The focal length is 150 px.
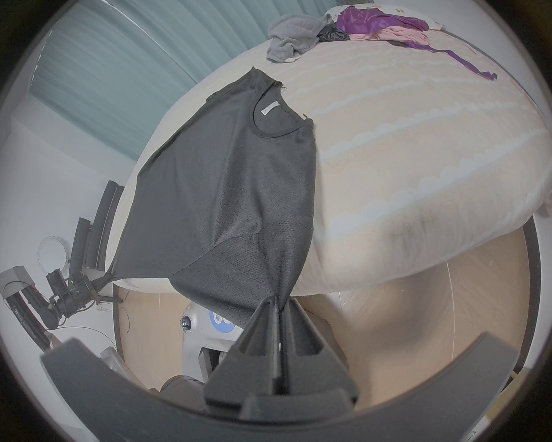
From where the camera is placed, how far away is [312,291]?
0.133m

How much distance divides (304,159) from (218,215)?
0.360 feet

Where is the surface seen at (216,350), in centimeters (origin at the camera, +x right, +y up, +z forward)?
(-17.1, -37.6, 33.2)

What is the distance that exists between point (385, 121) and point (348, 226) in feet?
0.439

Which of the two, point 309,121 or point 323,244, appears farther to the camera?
point 309,121

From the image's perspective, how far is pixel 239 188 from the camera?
16.7 centimetres

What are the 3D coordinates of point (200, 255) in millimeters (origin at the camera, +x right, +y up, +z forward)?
(-91, -42, 167)

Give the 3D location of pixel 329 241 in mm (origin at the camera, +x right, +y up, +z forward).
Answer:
(45, -17, 118)

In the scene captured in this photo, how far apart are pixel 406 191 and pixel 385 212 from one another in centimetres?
2.8

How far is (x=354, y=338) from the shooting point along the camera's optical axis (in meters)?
0.377

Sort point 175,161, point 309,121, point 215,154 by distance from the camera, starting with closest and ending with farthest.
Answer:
1. point 309,121
2. point 215,154
3. point 175,161

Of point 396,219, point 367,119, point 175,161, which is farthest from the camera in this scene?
point 175,161

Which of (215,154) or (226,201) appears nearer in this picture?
(226,201)

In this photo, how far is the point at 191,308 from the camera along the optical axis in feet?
1.199

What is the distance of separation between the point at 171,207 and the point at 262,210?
0.191 m

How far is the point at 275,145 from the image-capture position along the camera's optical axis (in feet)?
0.549

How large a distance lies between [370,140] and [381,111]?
55 mm

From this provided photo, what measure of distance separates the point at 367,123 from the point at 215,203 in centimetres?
20.3

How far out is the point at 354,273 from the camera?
0.361 feet

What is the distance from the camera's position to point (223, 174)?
17.8 centimetres

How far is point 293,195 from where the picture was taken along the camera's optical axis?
0.426 feet

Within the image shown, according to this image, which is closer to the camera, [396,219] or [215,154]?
[396,219]

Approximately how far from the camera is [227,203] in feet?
0.532
